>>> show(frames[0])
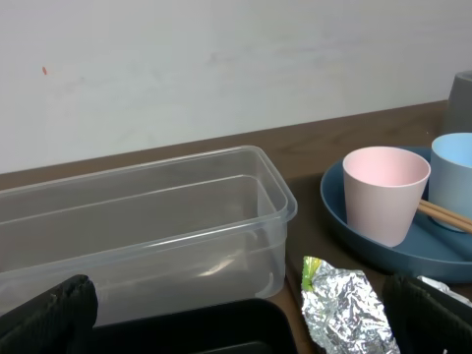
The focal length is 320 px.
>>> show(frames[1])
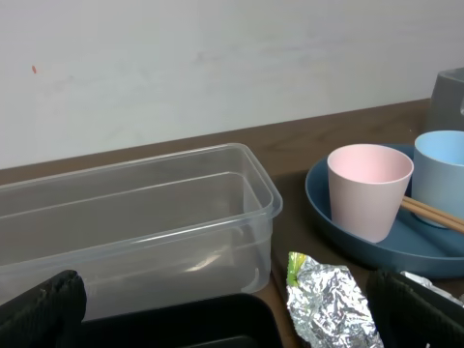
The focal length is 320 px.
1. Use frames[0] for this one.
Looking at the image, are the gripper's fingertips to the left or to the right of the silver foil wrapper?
left
